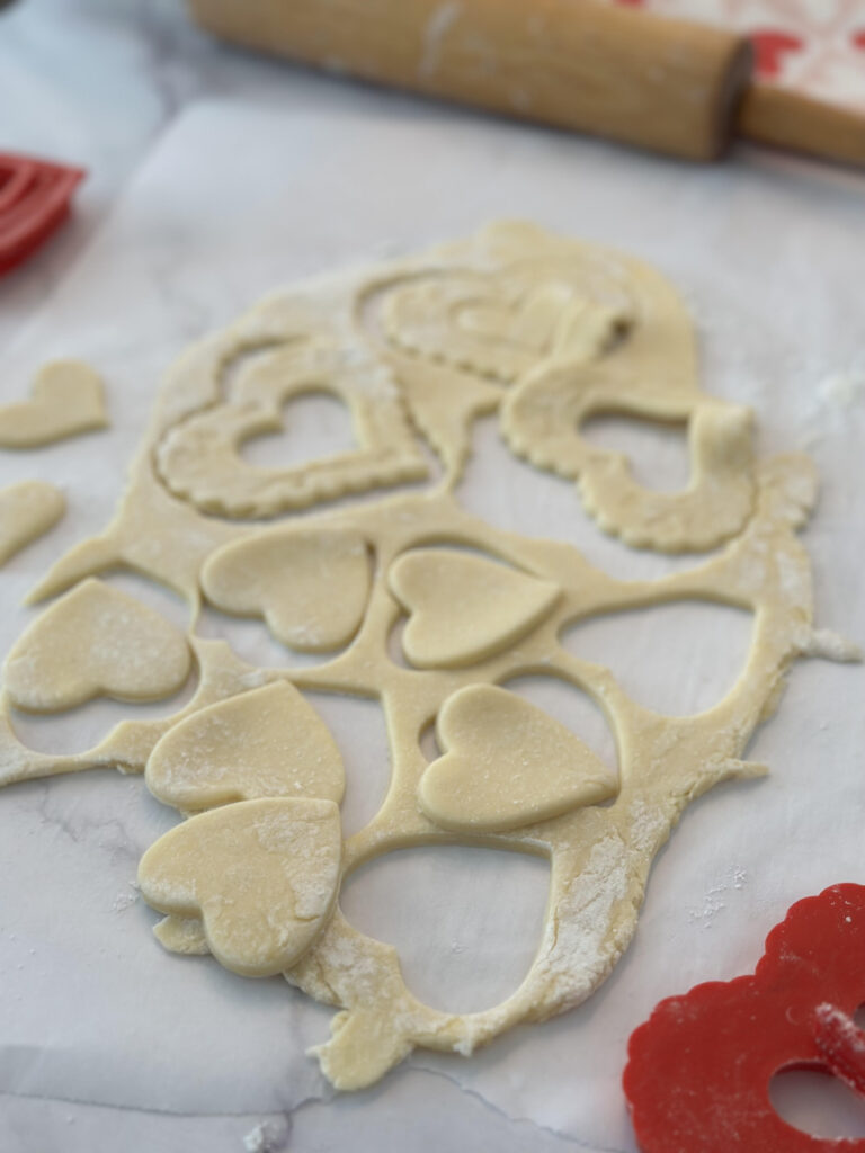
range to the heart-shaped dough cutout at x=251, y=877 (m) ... 0.428
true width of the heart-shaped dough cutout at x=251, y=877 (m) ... 0.048
